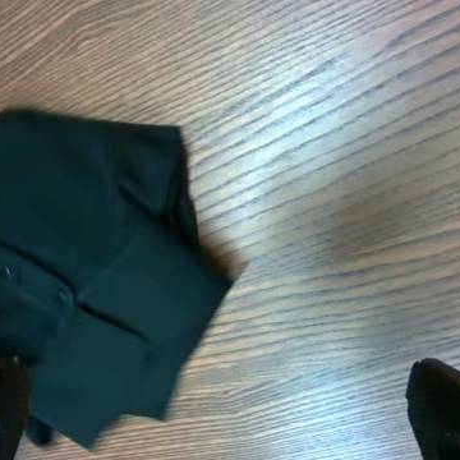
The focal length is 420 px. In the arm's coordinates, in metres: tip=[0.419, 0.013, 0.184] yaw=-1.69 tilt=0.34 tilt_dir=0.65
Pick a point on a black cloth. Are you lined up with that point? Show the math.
Black cloth: at (91, 288)
Going straight down, the gripper lands at: (287, 229)
Offset right in the image ≈ -0.135 m
Offset up in the image ≈ -0.044 m
Image right, in the arm's axes = (cos(yaw), sin(yaw)) = (cos(-1.69), sin(-1.69)) = (-0.119, -0.993)
Image up, in the arm's axes = (-sin(yaw), cos(yaw)) = (0.993, -0.119)
Move = offset right × image right + offset up × image up = -0.135 × (-0.119, -0.993) + (-0.044) × (0.993, -0.119) = (-0.028, 0.139) m
Target = tip + move = (0.419, 0.013) + (-0.028, 0.139) = (0.391, 0.152) m
Length of the move = √((-0.028)² + 0.139²) = 0.142 m
Lined up (within 0.02 m)? 0.142 ≥ 0.02, so no
